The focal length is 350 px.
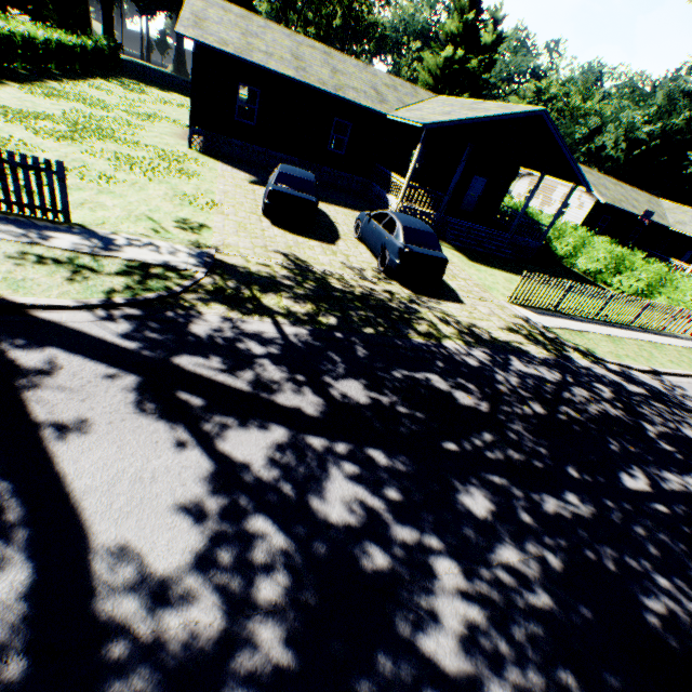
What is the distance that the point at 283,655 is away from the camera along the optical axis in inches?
114

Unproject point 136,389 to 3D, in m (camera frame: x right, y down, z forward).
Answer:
(-2.79, 0.58, 4.62)

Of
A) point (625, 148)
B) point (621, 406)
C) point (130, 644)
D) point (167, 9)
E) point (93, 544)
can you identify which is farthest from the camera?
point (167, 9)

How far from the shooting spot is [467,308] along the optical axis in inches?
431

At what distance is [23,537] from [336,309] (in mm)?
6292

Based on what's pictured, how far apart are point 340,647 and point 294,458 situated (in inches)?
77.2

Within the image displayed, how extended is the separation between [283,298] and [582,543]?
674 cm

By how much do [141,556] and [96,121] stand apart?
69.4 ft

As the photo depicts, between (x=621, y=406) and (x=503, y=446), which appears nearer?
(x=503, y=446)

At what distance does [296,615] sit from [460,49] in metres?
65.2

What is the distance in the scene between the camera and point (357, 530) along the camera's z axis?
13.0 feet

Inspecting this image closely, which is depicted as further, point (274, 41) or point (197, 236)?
point (274, 41)

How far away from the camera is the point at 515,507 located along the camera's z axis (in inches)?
195

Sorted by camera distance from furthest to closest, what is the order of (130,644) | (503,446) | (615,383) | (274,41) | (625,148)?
1. (625,148)
2. (274,41)
3. (615,383)
4. (503,446)
5. (130,644)

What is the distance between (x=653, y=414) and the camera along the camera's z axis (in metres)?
8.81

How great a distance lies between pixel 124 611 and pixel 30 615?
25.1 inches

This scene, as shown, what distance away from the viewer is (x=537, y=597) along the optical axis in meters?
3.97

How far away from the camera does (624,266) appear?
68.3ft

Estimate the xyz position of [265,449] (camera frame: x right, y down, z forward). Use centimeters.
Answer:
(-104, 133, 447)

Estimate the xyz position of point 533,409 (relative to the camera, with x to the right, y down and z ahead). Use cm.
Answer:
(394, 133, 727)

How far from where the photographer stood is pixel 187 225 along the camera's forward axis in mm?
9727

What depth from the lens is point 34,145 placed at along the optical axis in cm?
1127

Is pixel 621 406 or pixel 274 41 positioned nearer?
pixel 621 406
